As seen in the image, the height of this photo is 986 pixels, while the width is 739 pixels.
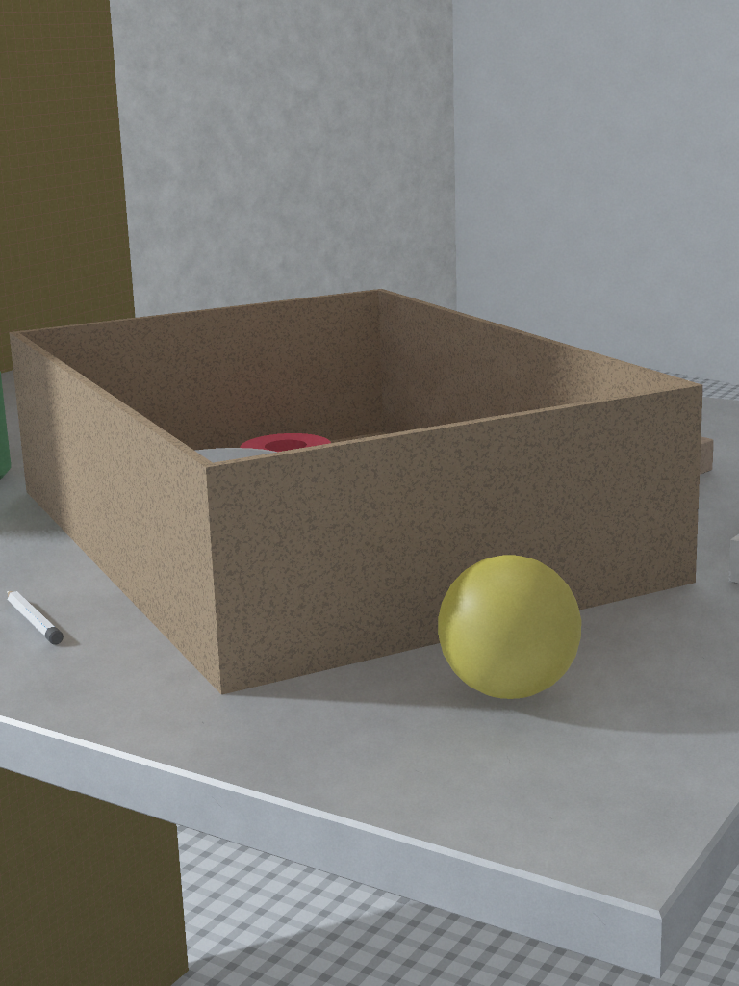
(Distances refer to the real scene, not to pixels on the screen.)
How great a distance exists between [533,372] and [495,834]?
1.435 ft

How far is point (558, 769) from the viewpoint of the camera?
2.134 ft

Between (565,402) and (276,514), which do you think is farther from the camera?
(565,402)

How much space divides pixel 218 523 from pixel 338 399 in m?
0.47

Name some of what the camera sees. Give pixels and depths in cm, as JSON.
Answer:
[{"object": "pencil", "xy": [36, 618], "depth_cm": 82.2}]

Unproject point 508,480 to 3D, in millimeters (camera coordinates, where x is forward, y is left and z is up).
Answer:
(781, -75, 7)

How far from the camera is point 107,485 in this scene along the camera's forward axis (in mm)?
868

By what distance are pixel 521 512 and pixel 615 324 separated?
4.48 meters

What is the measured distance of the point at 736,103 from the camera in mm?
4581

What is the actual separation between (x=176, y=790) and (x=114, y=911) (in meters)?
1.16

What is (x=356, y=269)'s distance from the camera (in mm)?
5364

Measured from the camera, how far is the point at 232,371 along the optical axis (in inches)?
44.14

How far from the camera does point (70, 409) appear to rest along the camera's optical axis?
0.92 m

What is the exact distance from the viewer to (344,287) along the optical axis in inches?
210.48

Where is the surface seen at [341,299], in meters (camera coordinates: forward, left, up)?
(1.147, 0.022, 0.152)

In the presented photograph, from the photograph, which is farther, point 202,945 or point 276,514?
point 202,945

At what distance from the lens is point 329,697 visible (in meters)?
0.73

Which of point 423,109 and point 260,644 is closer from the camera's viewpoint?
point 260,644
